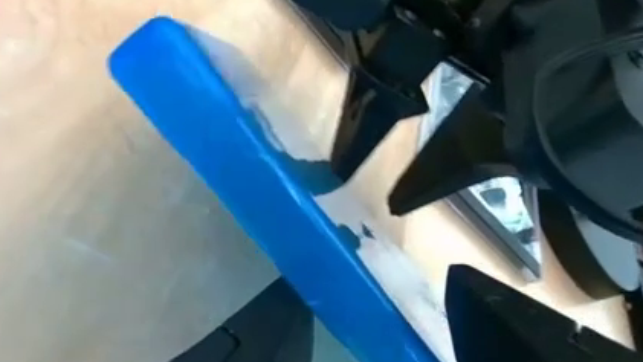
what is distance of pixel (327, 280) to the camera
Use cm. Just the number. 9.4
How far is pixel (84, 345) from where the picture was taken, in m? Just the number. 0.133
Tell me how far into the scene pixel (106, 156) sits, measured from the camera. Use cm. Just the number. 16.3
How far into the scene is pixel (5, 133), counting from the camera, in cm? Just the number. 14.3
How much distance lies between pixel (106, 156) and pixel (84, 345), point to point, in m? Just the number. 0.060
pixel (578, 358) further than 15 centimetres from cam no
